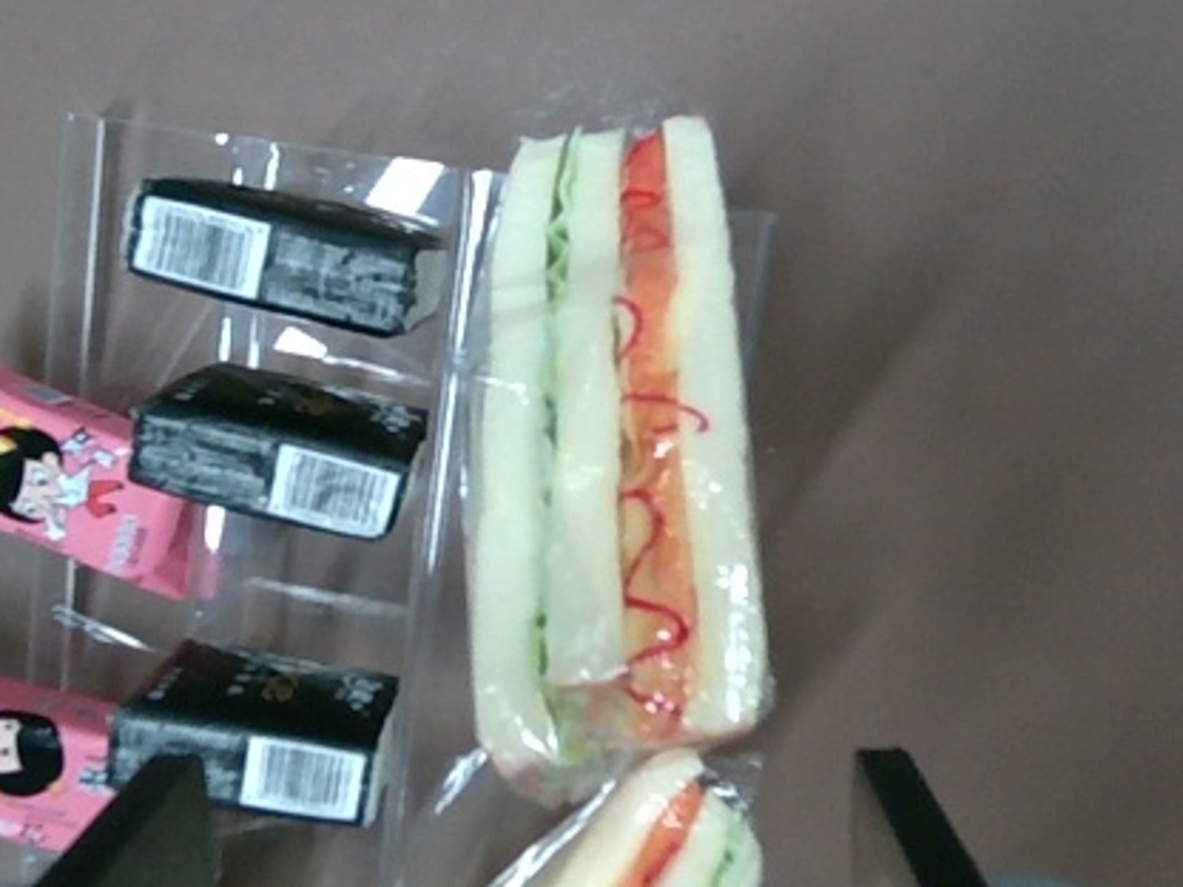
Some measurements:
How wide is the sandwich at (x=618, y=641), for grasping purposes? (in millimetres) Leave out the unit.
54
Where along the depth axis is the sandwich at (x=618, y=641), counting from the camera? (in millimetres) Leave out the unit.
185
